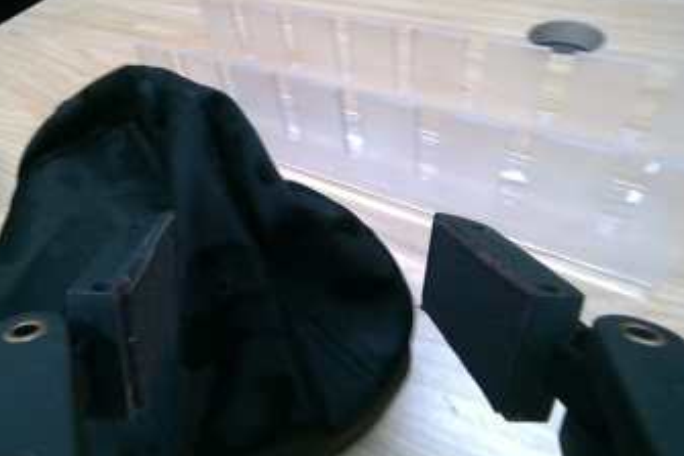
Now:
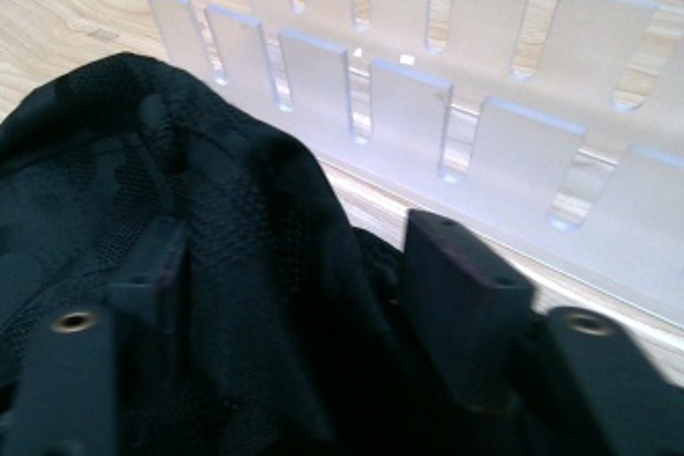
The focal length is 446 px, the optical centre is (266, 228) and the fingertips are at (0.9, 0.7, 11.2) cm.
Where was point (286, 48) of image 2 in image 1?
[237, 80]
